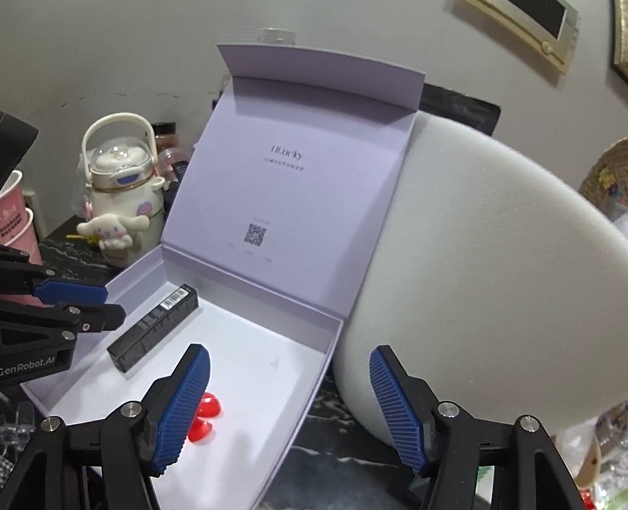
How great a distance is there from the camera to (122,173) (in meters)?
0.257

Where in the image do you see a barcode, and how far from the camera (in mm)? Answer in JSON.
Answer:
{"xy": [174, 298], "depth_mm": 286}

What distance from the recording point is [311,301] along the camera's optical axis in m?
0.277

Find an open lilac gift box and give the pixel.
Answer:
(317, 373)

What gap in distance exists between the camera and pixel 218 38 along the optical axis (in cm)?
39.6

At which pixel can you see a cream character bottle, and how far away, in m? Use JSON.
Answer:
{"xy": [121, 195], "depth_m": 0.281}

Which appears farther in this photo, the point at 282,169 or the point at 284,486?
the point at 282,169

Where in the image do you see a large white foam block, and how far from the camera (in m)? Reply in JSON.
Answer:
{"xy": [490, 278], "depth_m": 0.148}

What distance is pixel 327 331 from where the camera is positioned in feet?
0.931

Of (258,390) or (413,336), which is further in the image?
(258,390)

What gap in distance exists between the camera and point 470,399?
167 mm

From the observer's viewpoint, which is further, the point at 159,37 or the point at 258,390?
the point at 159,37

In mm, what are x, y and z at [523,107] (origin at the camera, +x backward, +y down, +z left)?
(-383, -261, -372)

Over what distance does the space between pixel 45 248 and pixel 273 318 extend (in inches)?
15.54

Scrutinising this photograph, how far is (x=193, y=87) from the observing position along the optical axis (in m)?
0.450

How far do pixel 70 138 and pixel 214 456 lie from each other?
0.761 m

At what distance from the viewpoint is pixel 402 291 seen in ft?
0.712

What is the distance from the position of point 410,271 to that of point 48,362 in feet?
0.743

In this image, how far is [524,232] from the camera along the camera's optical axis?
125mm

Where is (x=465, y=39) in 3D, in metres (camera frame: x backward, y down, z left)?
(-0.347, -0.350, -0.253)
